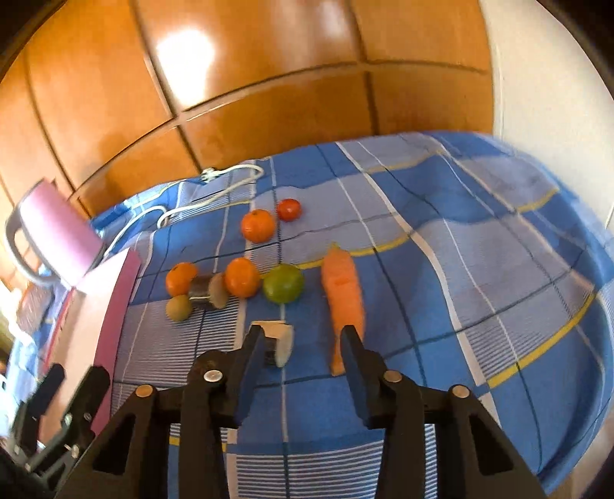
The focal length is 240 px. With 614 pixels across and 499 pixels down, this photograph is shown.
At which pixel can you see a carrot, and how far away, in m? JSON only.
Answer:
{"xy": [342, 292], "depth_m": 0.168}

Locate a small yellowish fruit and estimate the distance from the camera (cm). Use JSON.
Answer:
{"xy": [179, 307], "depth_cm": 20.2}

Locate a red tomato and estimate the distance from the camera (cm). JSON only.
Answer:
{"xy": [289, 209], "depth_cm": 27.0}

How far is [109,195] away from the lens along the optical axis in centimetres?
43.6

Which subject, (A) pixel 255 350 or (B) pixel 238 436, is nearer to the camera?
(A) pixel 255 350

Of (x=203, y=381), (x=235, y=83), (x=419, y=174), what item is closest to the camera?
(x=203, y=381)

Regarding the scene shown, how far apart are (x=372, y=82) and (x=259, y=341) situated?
19.89 inches

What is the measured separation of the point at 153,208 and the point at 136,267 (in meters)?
0.206

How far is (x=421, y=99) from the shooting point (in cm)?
37.4

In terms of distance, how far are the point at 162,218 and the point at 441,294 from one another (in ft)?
1.227

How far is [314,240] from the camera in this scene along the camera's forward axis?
247mm

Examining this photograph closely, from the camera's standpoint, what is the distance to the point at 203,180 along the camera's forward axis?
1.466ft

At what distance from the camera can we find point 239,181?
37.2 centimetres

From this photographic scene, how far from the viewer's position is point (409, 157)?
1.073 ft

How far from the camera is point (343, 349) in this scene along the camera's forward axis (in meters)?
0.105

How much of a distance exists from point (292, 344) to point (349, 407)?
64 millimetres

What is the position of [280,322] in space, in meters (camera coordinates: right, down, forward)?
(-0.015, 0.038, 0.160)

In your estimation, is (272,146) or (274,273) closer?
(274,273)

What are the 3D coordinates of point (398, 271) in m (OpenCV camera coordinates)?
(0.082, 0.003, 0.189)

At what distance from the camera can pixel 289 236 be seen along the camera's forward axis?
26.2cm

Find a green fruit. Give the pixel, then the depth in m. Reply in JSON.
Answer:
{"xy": [283, 283], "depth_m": 0.186}
